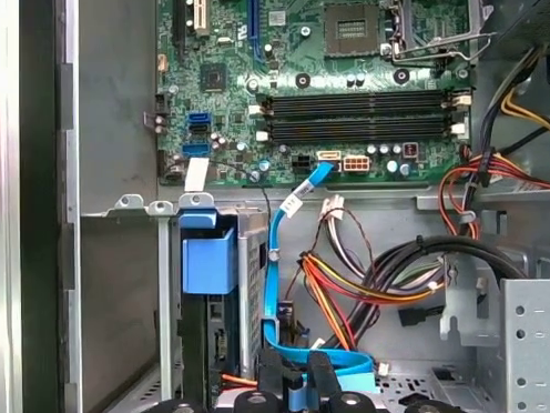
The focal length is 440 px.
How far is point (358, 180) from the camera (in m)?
0.337
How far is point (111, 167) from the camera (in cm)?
29.3
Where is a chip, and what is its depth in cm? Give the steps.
Pixel: (212, 72)
Edges: (213, 63), (213, 91)
Apparent size = 91 − 63 = 28 px
Actual size ≈ 2.2 cm
Depth = focal length × actual size / apparent size = 440 × 2.2 / 28 = 34.6 cm
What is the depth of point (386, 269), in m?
0.297
